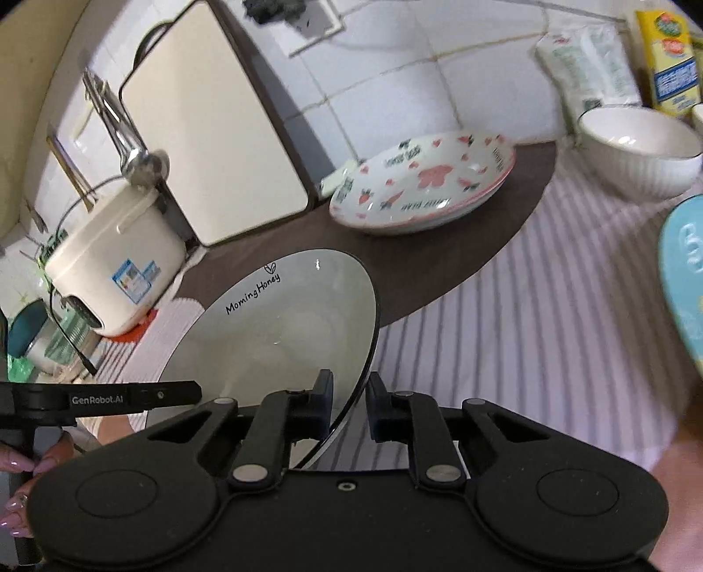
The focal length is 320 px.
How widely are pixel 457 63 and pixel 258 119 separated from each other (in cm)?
25.4

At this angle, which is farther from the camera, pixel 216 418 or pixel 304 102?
pixel 304 102

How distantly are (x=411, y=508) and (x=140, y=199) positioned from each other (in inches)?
24.46

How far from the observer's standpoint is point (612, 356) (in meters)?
0.134

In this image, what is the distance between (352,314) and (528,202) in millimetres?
191

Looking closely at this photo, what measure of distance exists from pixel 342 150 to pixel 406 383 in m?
0.349

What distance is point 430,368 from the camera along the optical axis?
0.193 metres

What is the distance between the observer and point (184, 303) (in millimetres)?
448

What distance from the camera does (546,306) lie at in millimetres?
177

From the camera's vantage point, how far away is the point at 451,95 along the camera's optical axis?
315 millimetres

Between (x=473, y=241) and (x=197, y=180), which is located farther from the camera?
(x=197, y=180)

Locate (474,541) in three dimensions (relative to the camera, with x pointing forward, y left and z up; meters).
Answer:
(0.039, -0.021, -0.037)

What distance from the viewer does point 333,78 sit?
13.41 inches

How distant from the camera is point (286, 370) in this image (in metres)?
0.201

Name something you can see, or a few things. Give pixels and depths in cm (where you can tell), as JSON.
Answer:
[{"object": "ribbed bowl", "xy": [636, 149]}, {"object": "heart-patterned plate", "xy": [421, 185], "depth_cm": 33.1}]

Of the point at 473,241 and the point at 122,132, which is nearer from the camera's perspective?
the point at 473,241

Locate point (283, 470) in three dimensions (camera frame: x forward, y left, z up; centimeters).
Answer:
(6.1, 1.2, -3.3)

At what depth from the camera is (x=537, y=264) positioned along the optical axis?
199mm
